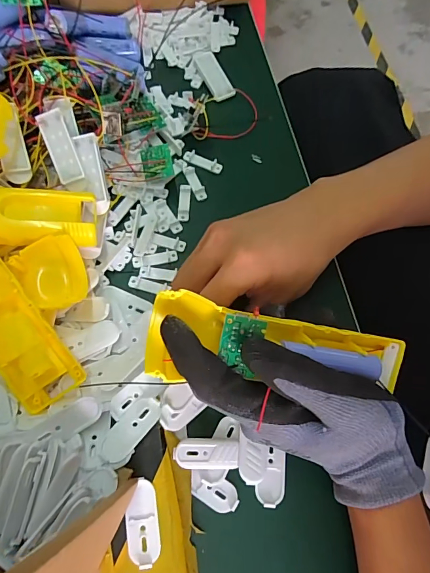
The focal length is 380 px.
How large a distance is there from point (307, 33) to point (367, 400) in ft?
5.802

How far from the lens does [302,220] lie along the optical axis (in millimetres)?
258

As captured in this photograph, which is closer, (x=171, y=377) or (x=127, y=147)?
(x=171, y=377)

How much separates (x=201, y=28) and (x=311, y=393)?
409 mm

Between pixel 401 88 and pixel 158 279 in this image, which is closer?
pixel 158 279

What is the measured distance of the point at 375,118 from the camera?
388mm

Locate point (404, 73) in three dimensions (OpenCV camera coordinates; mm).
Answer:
(702, -771, 1535)

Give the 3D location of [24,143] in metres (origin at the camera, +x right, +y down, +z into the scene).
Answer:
(-0.148, -0.105, 0.305)

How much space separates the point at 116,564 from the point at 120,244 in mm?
228

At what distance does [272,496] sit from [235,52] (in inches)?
16.89

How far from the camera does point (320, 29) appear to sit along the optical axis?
5.297 feet

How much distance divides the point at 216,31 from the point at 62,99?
0.212 meters

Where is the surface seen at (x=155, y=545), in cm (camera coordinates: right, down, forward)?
(-3.7, 15.9, 21.2)

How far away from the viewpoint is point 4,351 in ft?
0.762

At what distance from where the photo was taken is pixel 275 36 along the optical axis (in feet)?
5.266

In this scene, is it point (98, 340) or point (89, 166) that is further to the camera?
point (89, 166)

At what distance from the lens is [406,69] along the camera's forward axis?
5.048 feet

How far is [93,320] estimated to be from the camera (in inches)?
10.80

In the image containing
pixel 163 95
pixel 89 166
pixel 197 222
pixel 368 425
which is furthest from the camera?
pixel 163 95

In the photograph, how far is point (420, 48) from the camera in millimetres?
1578

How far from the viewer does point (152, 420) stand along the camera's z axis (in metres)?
0.244

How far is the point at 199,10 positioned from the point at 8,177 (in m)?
0.283

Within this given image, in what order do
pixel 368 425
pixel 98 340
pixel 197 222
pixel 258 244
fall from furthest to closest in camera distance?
pixel 197 222 > pixel 98 340 > pixel 258 244 > pixel 368 425
